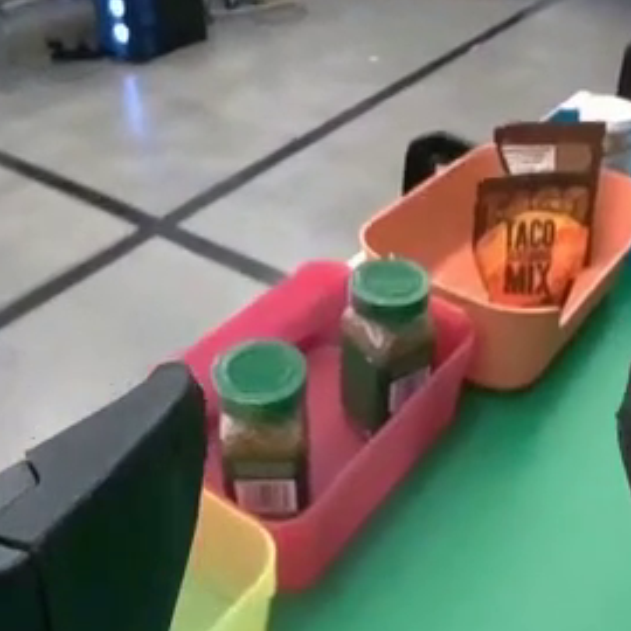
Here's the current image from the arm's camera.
If this photo were rotated a quarter turn counterclockwise, would the dark green jar at (389, 340) end up below or above the green cap at (258, 368)? Answer: above
Which side of the dark green jar at (389, 340), right or left in the camera view, faces away from the green cap at (258, 368)? Answer: right
